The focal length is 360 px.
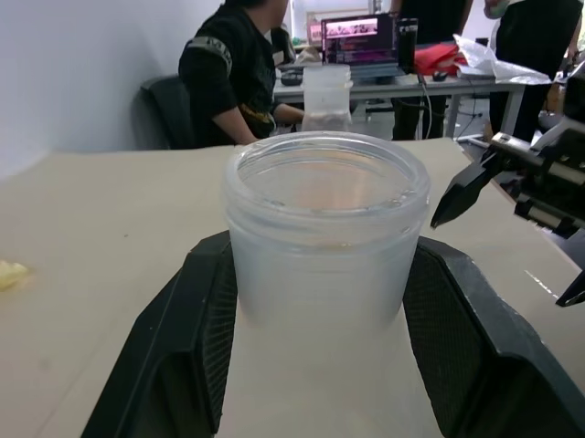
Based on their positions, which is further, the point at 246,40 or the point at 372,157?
the point at 246,40

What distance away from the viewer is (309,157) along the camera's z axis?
0.10m

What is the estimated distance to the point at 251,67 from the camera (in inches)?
38.72

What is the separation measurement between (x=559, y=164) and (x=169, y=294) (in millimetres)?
229

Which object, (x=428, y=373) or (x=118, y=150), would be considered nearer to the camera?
(x=428, y=373)

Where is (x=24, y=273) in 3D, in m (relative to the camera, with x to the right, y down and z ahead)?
(-0.290, 0.057, 0.384)

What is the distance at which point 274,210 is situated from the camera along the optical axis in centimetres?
6.8

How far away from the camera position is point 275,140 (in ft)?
0.32

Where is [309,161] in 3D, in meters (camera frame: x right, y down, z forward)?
(0.005, -0.016, 0.098)

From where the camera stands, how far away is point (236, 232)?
0.247 feet

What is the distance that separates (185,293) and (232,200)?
0.02 meters

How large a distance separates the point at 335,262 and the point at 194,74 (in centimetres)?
93.6

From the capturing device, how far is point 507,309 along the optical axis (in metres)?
0.06

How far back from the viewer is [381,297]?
79mm

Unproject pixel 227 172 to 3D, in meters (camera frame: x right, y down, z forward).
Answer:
(-0.014, -0.011, 0.079)

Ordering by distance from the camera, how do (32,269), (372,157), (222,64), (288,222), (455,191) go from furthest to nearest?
(222,64) → (32,269) → (455,191) → (372,157) → (288,222)

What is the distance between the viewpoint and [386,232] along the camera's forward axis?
68 millimetres

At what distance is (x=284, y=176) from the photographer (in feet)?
0.31

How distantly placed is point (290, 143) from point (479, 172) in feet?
0.58

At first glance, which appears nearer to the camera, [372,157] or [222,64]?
[372,157]

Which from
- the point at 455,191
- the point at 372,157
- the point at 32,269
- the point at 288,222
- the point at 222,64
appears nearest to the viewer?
the point at 288,222

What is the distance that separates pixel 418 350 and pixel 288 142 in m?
0.06
